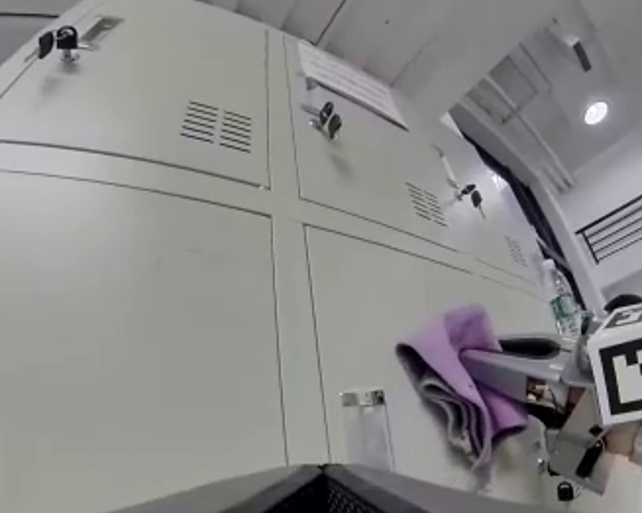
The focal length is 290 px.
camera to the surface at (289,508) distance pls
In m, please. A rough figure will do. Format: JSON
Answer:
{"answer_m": 0.07}
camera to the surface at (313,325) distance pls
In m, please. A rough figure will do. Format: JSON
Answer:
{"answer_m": 0.22}
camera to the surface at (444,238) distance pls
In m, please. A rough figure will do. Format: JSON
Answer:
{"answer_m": 0.40}
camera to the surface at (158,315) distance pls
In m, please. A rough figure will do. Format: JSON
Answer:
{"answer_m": 0.16}
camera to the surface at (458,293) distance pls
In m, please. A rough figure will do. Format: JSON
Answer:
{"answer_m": 0.35}
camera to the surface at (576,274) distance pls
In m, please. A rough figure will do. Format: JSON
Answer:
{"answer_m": 3.83}
